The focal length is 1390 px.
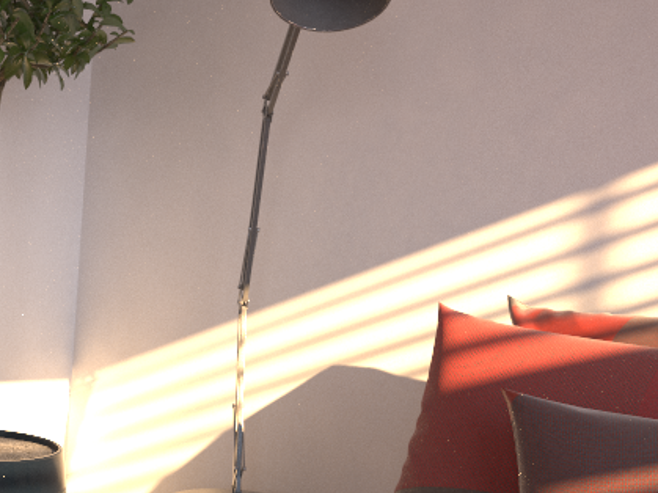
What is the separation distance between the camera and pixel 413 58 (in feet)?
9.50

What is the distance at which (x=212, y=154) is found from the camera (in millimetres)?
3282

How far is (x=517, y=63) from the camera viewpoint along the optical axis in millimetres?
2730

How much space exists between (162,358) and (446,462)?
152cm

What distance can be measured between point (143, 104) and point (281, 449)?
949 millimetres

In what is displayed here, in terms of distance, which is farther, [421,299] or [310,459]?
[310,459]

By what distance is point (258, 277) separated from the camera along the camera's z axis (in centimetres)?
317

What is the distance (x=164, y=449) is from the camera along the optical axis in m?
3.36

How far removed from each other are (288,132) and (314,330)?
17.6 inches

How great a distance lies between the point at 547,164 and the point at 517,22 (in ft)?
0.93

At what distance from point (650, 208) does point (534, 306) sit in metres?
0.27

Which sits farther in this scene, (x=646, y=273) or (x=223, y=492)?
(x=223, y=492)

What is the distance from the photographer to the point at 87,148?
3.60 meters

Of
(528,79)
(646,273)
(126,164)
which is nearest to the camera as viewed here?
(646,273)

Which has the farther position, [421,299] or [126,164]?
[126,164]

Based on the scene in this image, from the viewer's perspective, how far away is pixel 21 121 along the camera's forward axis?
344cm

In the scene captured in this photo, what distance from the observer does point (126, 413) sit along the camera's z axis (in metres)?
3.46

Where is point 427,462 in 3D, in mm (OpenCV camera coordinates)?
(140, 309, 1994)

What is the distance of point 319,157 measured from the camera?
3058mm

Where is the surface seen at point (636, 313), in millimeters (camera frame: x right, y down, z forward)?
(544, 121, 2544)

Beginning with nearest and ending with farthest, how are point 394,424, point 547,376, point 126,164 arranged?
point 547,376, point 394,424, point 126,164

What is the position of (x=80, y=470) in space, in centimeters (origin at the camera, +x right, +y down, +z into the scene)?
(-65, 59, 358)

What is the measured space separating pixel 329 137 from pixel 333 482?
747mm
